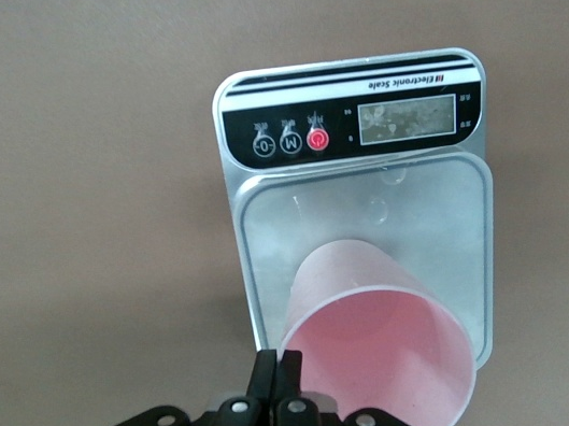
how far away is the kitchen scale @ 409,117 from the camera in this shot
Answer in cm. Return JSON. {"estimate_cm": 22.6}
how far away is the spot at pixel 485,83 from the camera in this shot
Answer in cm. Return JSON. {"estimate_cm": 22.4}
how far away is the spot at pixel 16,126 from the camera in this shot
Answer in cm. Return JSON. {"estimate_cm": 23.7}
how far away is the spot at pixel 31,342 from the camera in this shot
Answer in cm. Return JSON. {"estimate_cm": 27.8}
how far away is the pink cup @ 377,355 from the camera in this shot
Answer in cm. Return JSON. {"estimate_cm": 21.1}
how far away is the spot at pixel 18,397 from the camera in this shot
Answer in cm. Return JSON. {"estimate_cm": 29.0}
